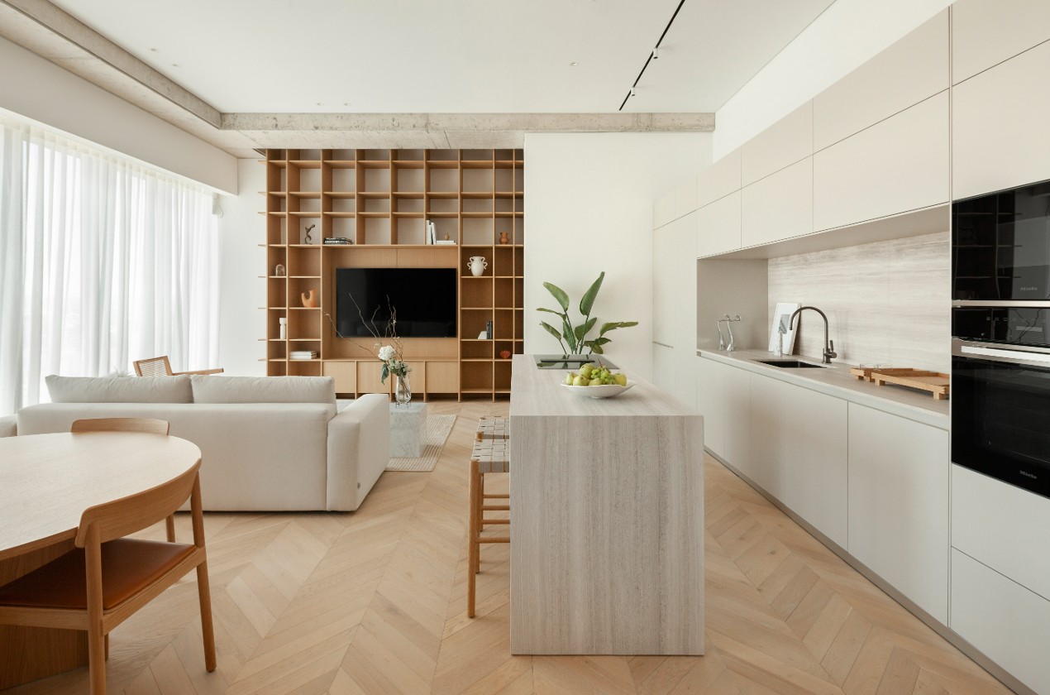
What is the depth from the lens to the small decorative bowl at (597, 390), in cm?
212.5
